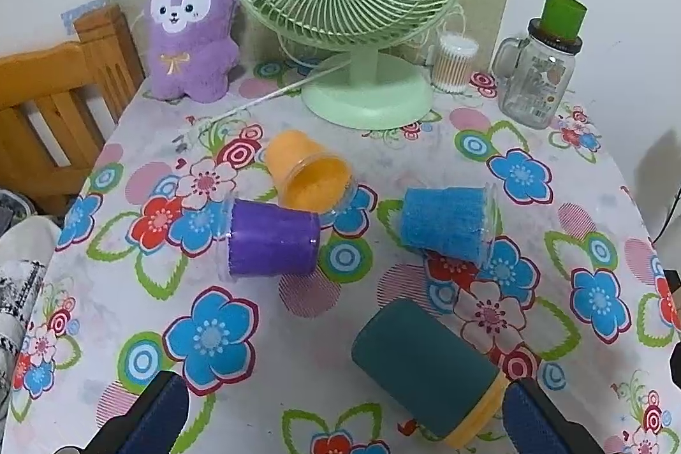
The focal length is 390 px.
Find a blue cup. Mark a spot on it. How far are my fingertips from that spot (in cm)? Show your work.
Where the fingertips would meet: at (341, 365), depth ≈ 13.1 cm
Blue cup: at (448, 222), depth ≈ 32.4 cm
Forward = object depth - fingertip depth = 32.4 - 13.1 = 19.3 cm
Right of the fingertips ≈ 9.0 cm
Down from the fingertips ≈ -6.9 cm
Distance = sqrt(forward^2 + right^2 + down^2) = sqrt(19.3^2 + 9.0^2 + (-6.9)^2) = 22.4 cm
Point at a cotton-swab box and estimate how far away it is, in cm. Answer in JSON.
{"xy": [454, 63], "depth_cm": 47.5}
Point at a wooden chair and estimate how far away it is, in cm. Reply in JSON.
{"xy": [21, 119], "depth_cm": 55.8}
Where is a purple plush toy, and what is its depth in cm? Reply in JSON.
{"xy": [191, 23], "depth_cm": 40.7}
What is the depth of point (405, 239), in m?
0.348
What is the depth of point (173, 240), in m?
0.376
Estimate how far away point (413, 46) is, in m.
0.532
